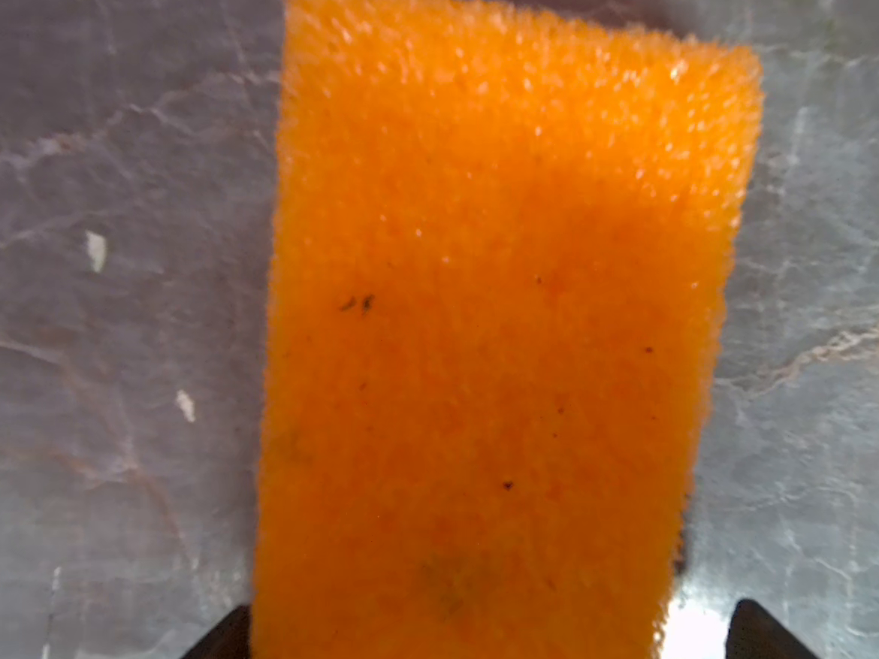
How far apart are the fingertips and the orange sponge in inches? Round it.
Answer:
3 inches.
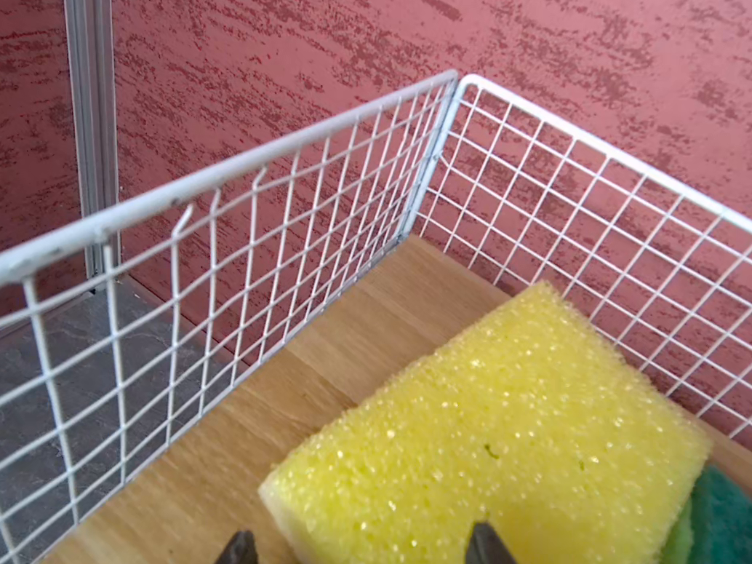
How far apart are the fingertips and the yellow sponge seen at (519, 432) in inches? Round it.
Answer:
2 inches.
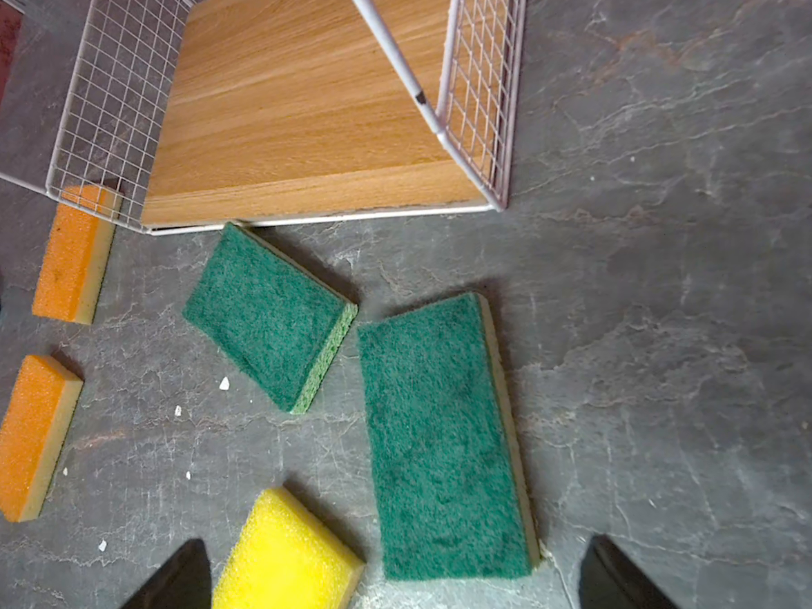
How far apart are the fingertips and the orange sponge seen at (16, 480) in inches? Round it.
Answer:
17 inches.
